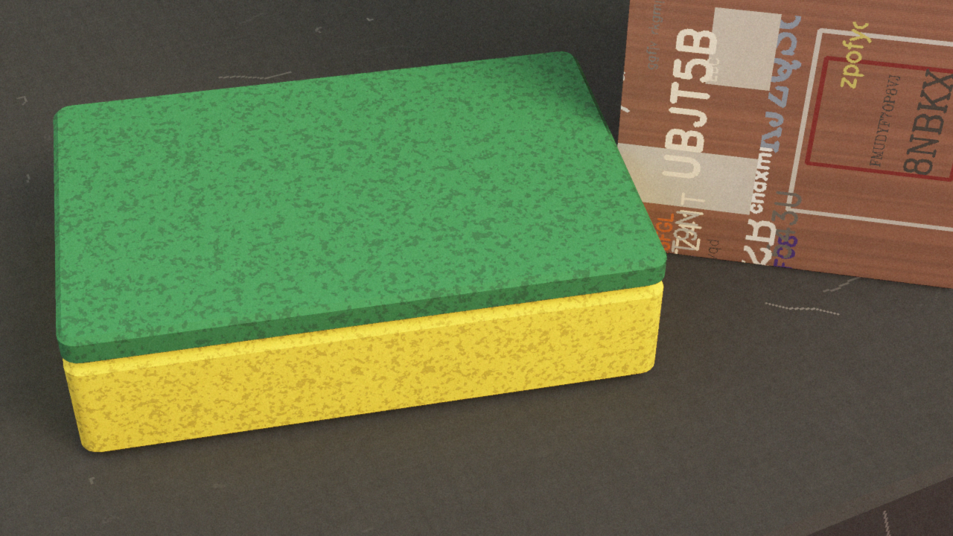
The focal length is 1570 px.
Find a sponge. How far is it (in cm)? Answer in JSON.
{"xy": [345, 249], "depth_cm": 27.3}
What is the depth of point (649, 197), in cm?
30.8
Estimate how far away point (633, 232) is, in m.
0.277
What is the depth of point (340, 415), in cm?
28.0
